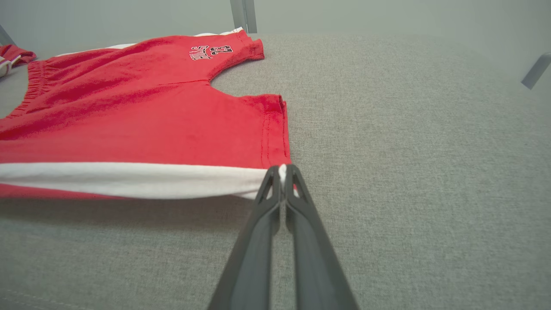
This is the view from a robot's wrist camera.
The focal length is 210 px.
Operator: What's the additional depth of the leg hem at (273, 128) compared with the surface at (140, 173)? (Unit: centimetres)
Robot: 6.5 centimetres
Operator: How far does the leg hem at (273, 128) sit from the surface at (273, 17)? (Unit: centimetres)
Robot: 63.6 centimetres
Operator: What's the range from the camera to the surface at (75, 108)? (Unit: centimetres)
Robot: 20.4 centimetres
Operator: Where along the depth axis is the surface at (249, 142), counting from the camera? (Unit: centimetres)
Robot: 17.5 centimetres
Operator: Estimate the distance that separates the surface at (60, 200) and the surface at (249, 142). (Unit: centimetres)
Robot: 16.7 centimetres
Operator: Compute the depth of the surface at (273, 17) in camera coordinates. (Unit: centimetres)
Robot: 66.8 centimetres
